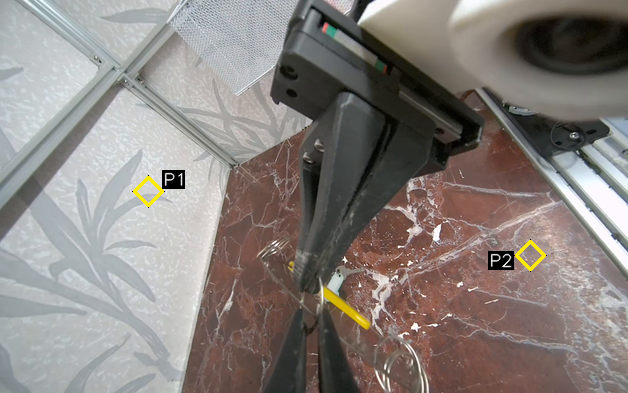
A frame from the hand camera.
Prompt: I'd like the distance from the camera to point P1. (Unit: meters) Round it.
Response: 0.57 m

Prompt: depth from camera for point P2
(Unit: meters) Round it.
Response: 0.28 m

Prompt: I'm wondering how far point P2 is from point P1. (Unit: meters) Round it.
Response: 0.77 m

